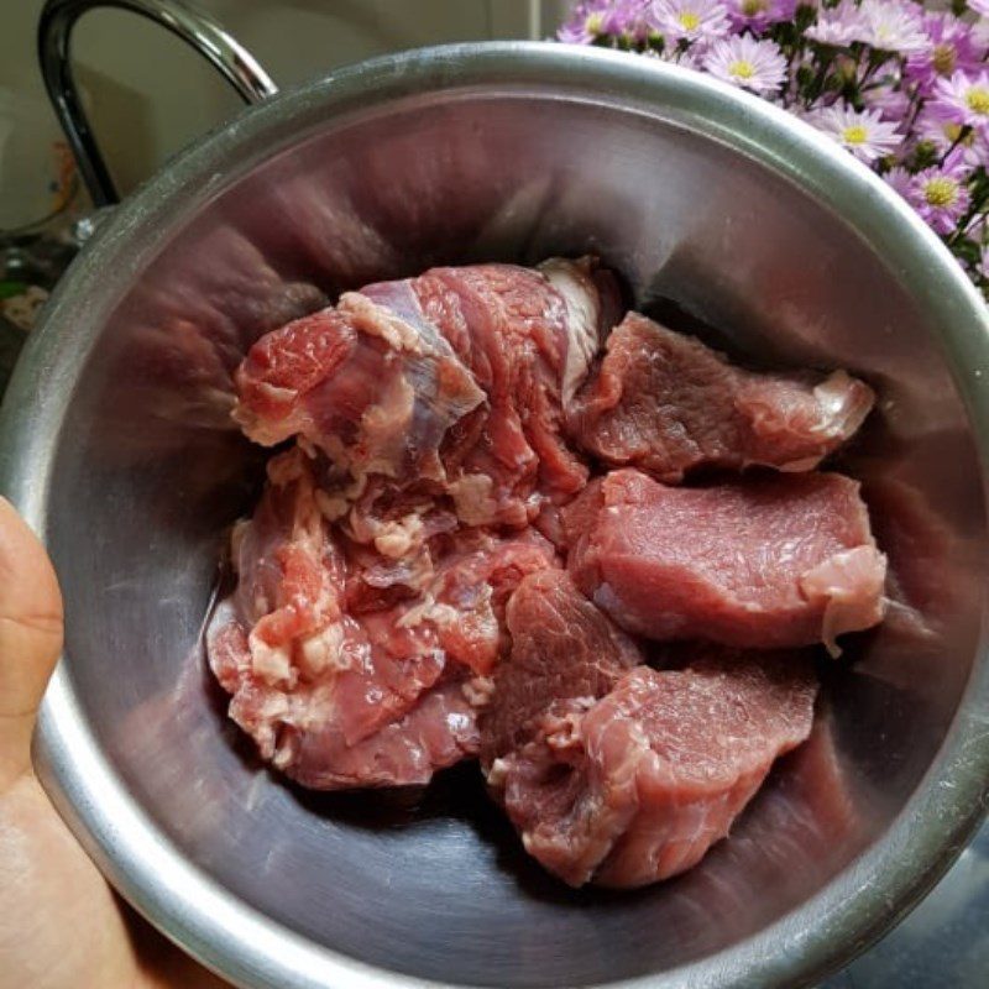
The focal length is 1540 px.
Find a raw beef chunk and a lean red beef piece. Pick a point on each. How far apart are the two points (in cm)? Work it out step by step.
Raw beef chunk: at (439, 383), depth ~ 46.5 cm
Lean red beef piece: at (356, 658), depth ~ 46.5 cm
Offset across the image ~ 8.6 cm
Depth offset = 46.5 - 46.5 = 0.0 cm
Straight-line distance = sqrt(offset across the image**2 + depth offset**2) = sqrt(8.6**2 + 0.0**2) = 8.6 cm
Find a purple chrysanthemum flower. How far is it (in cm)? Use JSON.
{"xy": [857, 130], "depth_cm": 46.9}
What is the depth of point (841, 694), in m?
0.458
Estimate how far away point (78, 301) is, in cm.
43.0
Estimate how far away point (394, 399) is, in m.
0.461
